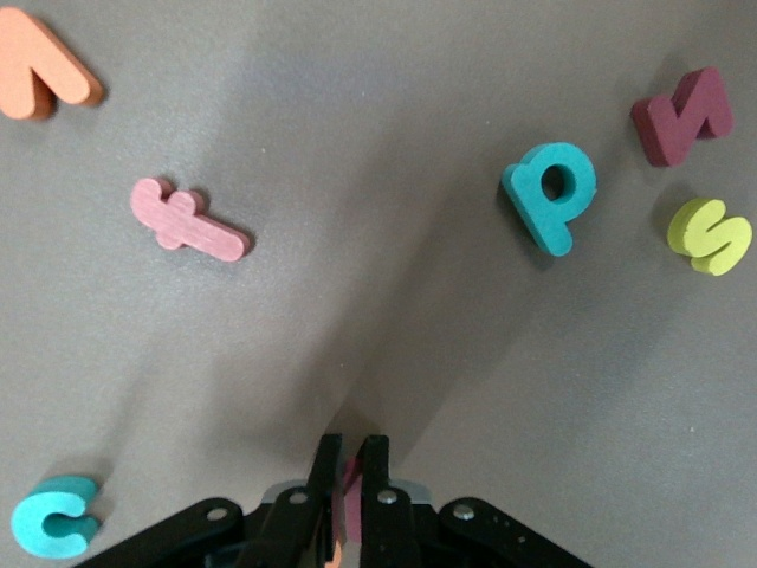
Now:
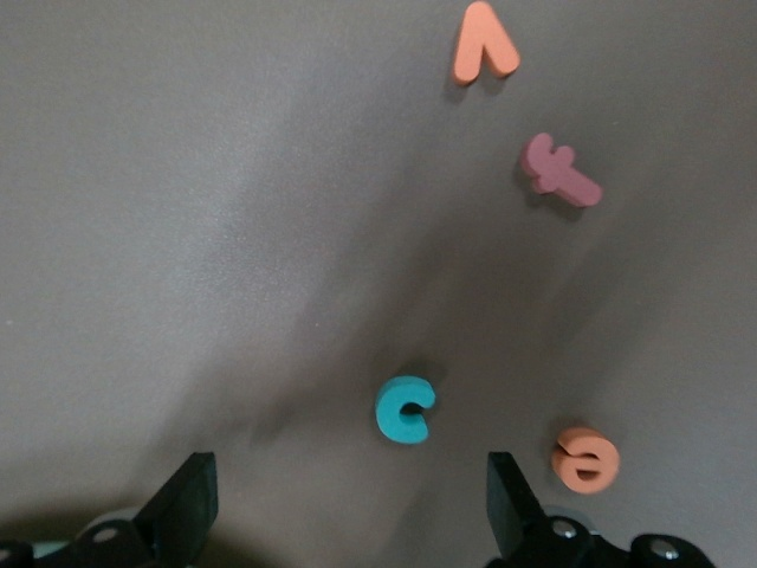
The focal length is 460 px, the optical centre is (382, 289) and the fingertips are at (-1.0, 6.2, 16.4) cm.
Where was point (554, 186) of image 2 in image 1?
[177, 243]
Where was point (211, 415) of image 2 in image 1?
out of view
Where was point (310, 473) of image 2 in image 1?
out of view
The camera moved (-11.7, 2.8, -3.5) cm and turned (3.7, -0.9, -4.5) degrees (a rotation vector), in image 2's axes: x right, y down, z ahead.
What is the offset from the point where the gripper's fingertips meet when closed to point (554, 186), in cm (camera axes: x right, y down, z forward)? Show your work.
Same point in image 1: (177, 243)
Lens distortion: small
Without the rotation = (177, 243) rotated by (-3.7, 0.9, 4.5) degrees = (190, 258)
Shift in x = 190 − 554 = -364 px
Pixels from centre = 190 − 382 = -192 px
Depth = (focal length × move right − pixels from centre × move ahead) ÷ shift = (460 × (-11.7) − (-192) × (-3.5)) ÷ (-364) = (-5382 − 672) ÷ (-364) = -6054 ÷ (-364) = 16.6 cm
Right of the camera = (x − centre x) × depth ÷ focal length = (554 − 382) × 16.6 ÷ 460 = 6.2 cm
Down from the camera = (y − centre y) × depth ÷ focal length = (186 − 289) × 16.6 ÷ 460 = -3.7 cm
From the fingertips = (right, down, depth) − fingertips = (6.2, -3.7, 16.6) − (-1.0, 6.2, 16.4) = (7.2, -9.9, 0.2) cm
Between the fingers? no
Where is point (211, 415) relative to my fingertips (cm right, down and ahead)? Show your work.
Same point in image 1: out of view, so can't triangulate
Depth by eye ≈ 17.5 cm
Right of the camera = (x − centre x) × depth ÷ focal length = (211 − 382) × 17.5 ÷ 460 = -6.5 cm
Down from the camera = (y − centre y) × depth ÷ focal length = (415 − 289) × 17.5 ÷ 460 = 4.8 cm
From the fingertips = (right, down, depth) − fingertips = (-6.5, 4.8, 17.5) − (-1.0, 6.2, 16.4) = (-5.5, -1.4, 1.1) cm
Between the fingers? no
